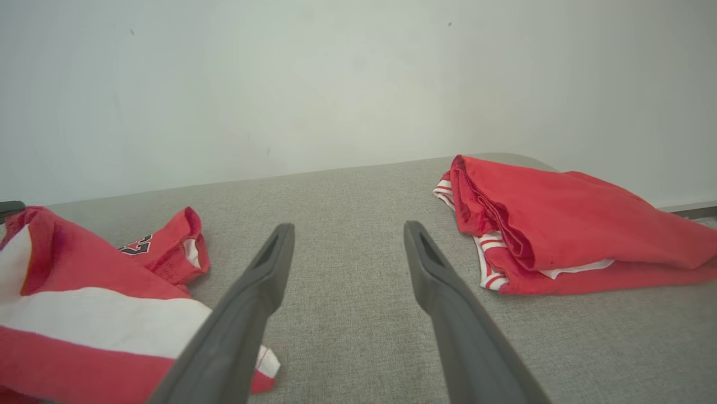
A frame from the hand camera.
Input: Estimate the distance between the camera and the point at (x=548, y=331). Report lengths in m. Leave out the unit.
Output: 0.180
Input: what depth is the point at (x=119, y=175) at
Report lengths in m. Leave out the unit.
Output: 0.583
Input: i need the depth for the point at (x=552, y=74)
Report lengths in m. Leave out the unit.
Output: 0.553
